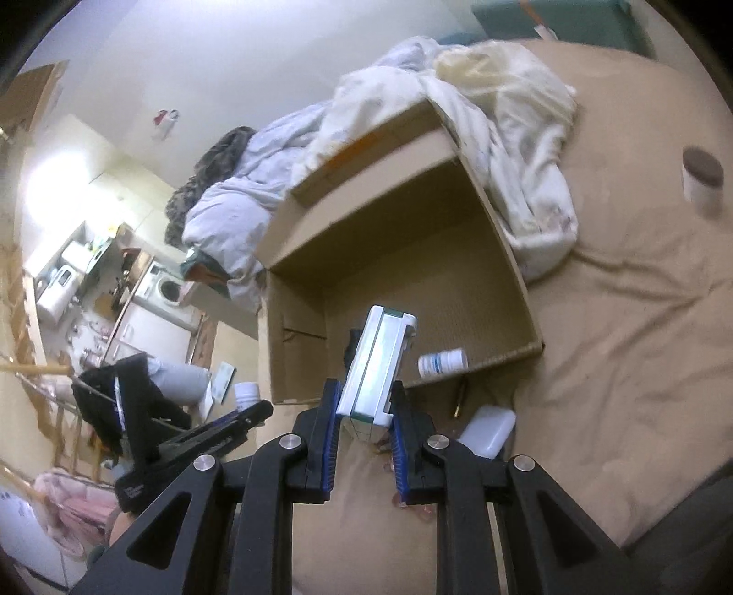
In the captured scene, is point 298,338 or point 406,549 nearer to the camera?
point 406,549

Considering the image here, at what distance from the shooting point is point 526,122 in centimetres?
29.6

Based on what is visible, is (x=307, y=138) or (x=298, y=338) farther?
(x=307, y=138)

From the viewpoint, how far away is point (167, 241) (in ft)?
3.35

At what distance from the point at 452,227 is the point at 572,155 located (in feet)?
0.80

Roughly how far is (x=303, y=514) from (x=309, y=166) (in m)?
0.57

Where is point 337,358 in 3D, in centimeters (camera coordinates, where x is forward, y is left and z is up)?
(39.6, 3.8, -5.8)

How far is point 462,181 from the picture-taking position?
249 millimetres

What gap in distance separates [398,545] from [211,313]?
1.09 metres

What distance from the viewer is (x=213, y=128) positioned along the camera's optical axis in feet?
4.08

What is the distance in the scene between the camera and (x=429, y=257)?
0.34 m

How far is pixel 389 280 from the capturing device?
0.37 meters

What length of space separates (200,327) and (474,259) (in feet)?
9.76

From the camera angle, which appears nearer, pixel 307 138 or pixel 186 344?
pixel 307 138

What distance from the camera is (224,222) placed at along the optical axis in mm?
587

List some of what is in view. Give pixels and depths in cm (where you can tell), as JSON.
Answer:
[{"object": "tan bed cover", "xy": [619, 343]}, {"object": "white remote control", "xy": [378, 362], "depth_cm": 10.0}, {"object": "brown lid", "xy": [703, 179]}, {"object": "white plastic case", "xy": [488, 430], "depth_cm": 21.7}]

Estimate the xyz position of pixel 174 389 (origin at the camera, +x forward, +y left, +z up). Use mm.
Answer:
(1619, 1346, -512)

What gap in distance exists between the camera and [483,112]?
33.6 cm
